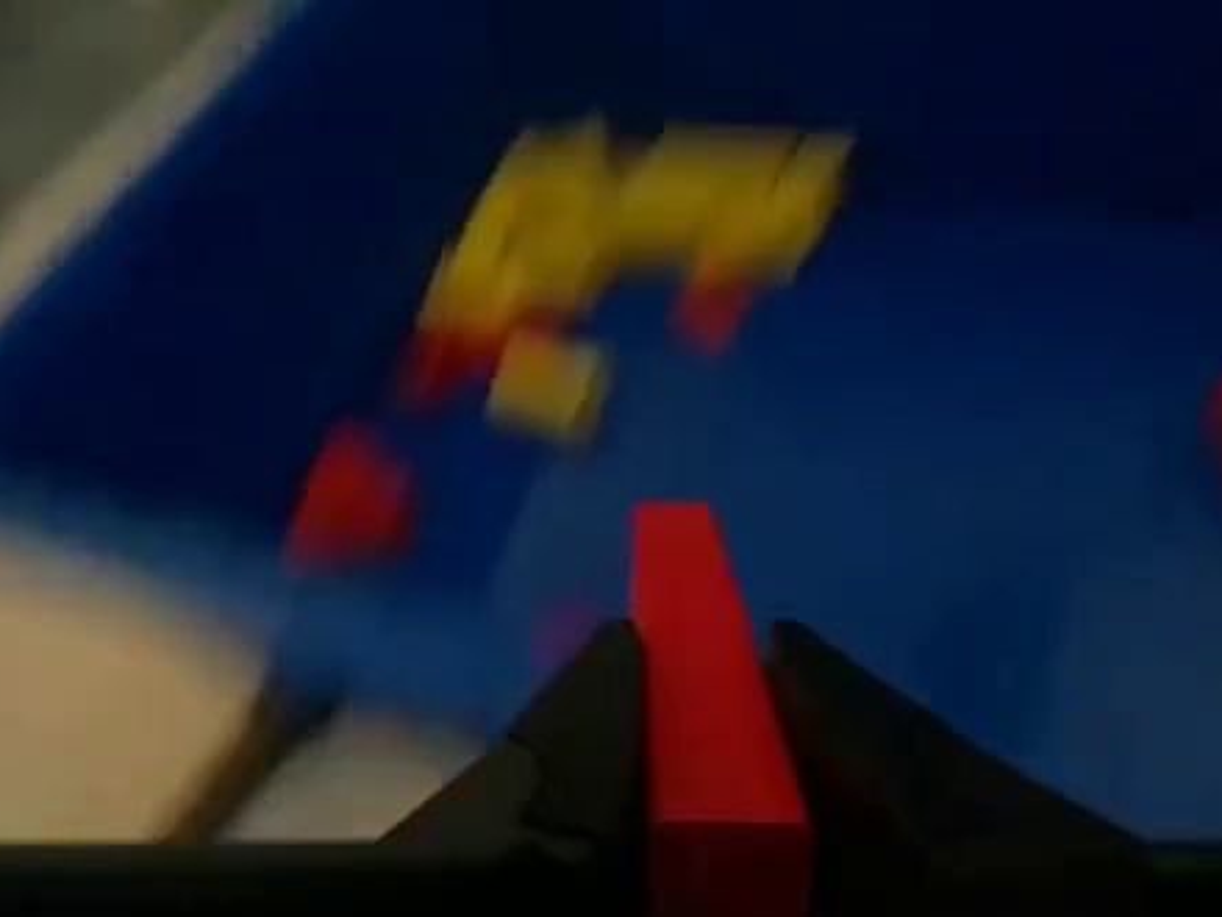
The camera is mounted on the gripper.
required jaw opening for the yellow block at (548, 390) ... 6.6 centimetres.
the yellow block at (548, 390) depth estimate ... 53.4 centimetres.
